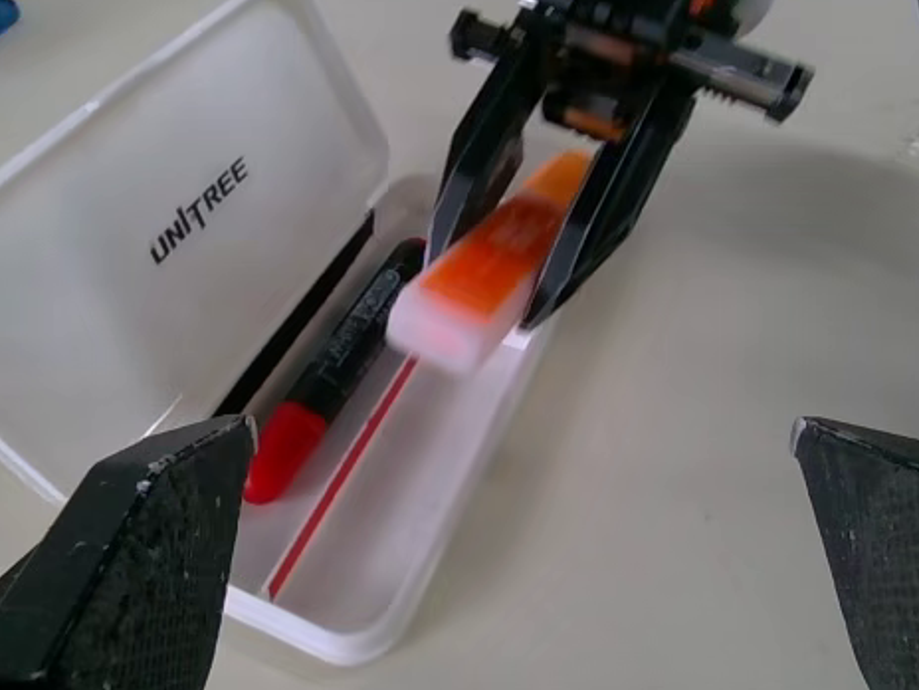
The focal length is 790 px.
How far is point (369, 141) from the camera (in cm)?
32.9
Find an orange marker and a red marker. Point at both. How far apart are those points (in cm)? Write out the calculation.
Orange marker: at (458, 312), depth ≈ 18.8 cm
Red marker: at (300, 423), depth ≈ 25.4 cm
Offset in the image plane ≈ 5.9 cm
Depth offset = 25.4 − 18.8 = 6.6 cm
Straight-line distance = √(offset in the image plane² + depth offset²) = √(5.9² + 6.6²) = 8.9 cm
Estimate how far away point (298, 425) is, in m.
0.253
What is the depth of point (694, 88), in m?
0.212
